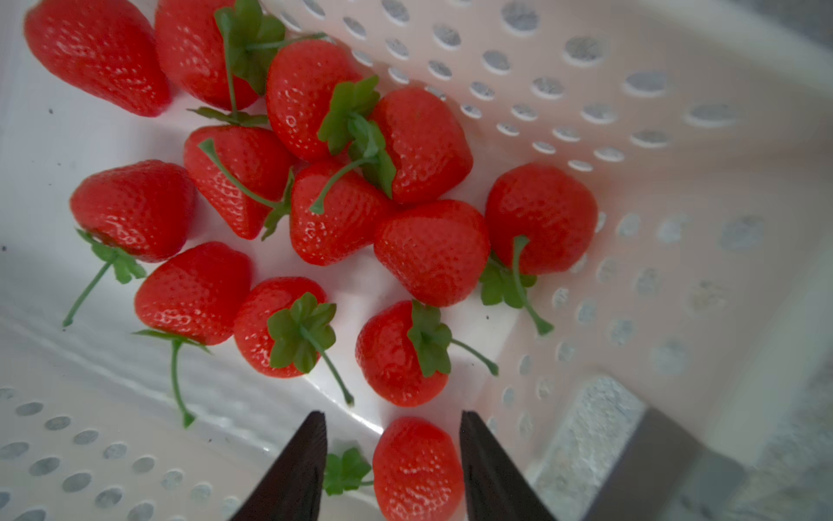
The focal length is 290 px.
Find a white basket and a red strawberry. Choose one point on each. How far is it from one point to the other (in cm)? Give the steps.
White basket: at (672, 100), depth ≈ 7.2 cm
Red strawberry: at (253, 154), depth ≈ 10.9 cm
Offset in the image plane ≈ 12.1 cm
Depth offset = 10.9 − 7.2 = 3.7 cm
Straight-line distance = √(offset in the image plane² + depth offset²) = √(12.1² + 3.7²) = 12.7 cm
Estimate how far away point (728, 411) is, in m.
0.061
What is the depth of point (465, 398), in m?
0.151
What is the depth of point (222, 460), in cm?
16.2
